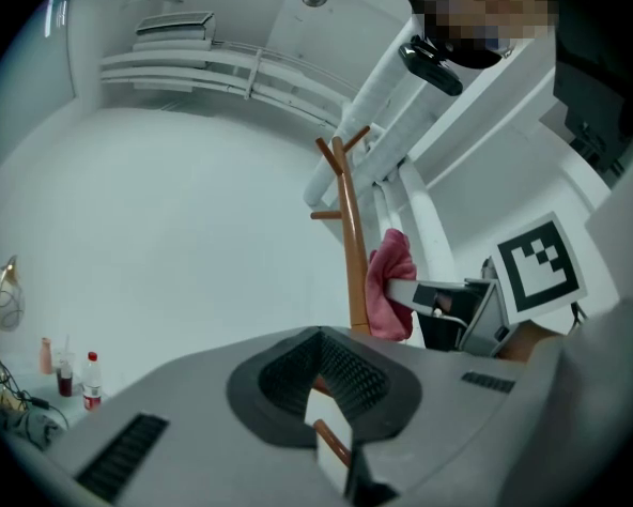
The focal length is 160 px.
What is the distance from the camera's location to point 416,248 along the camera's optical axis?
2.378 ft

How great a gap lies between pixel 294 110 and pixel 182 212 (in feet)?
3.778

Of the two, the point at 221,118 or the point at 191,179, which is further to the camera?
the point at 221,118

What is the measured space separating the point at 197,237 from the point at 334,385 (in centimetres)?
75.5

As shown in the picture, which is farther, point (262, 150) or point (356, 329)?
point (262, 150)

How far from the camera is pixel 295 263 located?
2.534ft

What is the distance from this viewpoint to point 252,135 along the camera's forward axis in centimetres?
109.5

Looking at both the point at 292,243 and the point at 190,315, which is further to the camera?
the point at 292,243

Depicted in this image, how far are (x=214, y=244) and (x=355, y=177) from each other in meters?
0.783

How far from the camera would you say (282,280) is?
70.6 cm

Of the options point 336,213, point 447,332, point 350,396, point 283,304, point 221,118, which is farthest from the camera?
point 221,118

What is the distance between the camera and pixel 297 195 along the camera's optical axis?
39.20 inches

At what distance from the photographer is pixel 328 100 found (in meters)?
0.983

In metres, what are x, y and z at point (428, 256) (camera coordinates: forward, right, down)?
(0.451, 0.353, 0.010)

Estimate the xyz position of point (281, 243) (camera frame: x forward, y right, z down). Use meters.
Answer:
(0.787, -0.172, -0.050)

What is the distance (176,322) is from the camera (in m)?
0.448

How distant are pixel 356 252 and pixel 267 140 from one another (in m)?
1.383

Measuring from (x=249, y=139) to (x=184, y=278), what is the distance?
1127 millimetres

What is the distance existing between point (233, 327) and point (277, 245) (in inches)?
16.20

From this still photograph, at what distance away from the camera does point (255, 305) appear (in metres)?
0.607

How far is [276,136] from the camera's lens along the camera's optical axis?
1.218m

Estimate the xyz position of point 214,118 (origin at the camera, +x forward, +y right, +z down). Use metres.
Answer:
(1.002, -0.886, -1.162)

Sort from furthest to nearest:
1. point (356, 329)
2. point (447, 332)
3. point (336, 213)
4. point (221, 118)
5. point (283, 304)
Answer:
point (221, 118), point (283, 304), point (336, 213), point (356, 329), point (447, 332)
